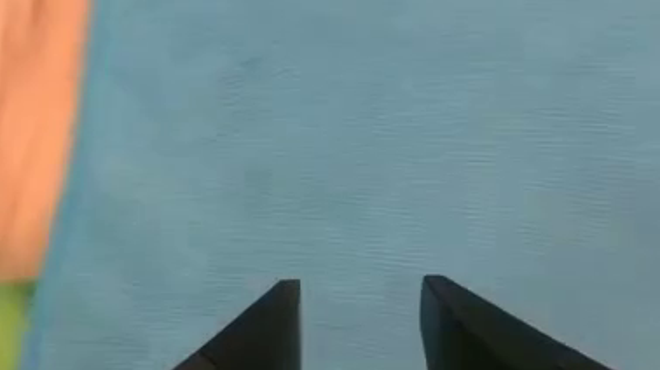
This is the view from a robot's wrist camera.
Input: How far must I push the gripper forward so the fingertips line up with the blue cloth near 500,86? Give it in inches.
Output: Roughly 3.5 inches.
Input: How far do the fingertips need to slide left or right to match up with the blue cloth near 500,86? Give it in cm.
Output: 5.3 centimetres right.
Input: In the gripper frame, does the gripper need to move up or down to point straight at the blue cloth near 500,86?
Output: Up.
